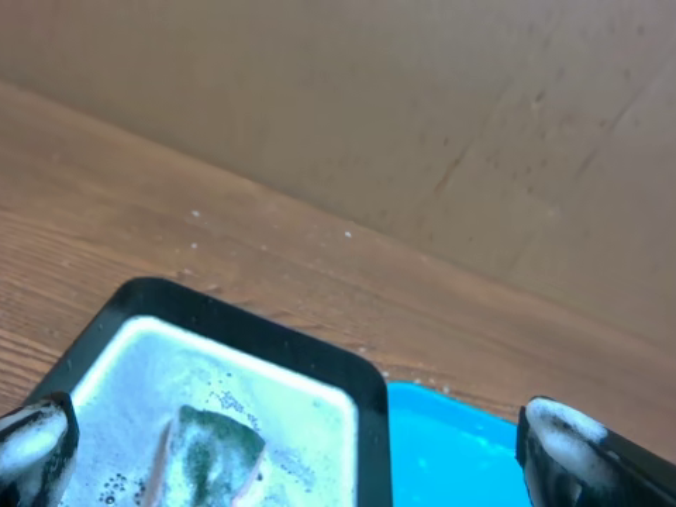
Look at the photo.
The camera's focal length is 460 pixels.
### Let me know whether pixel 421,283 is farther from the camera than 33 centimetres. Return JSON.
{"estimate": true}

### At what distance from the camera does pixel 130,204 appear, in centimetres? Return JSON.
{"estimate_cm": 43.4}

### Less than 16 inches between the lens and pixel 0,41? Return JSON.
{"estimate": false}

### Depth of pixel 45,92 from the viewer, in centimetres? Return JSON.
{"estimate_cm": 56.7}

